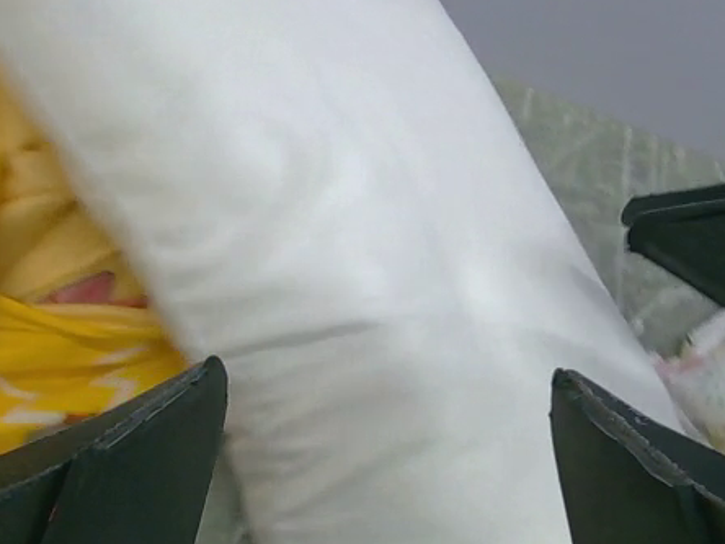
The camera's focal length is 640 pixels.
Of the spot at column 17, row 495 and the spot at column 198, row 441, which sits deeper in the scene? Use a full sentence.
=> Between the spot at column 17, row 495 and the spot at column 198, row 441, the object deeper in the scene is the spot at column 198, row 441.
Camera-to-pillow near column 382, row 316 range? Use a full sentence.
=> From the look of it, the pillow near column 382, row 316 is 282 mm from the camera.
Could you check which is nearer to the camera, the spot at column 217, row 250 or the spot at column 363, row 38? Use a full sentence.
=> Of the spot at column 217, row 250 and the spot at column 363, row 38, the lower depth value goes to the spot at column 217, row 250.
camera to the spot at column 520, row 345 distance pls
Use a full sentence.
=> The spot at column 520, row 345 sits 308 mm from the camera.
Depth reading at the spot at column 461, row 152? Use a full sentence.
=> The spot at column 461, row 152 lies at roughly 356 mm from the camera.
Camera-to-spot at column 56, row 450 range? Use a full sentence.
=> The depth of the spot at column 56, row 450 is 95 mm.
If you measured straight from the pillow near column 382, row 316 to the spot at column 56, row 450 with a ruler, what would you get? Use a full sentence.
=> The direct distance between the pillow near column 382, row 316 and the spot at column 56, row 450 works out to 194 mm.
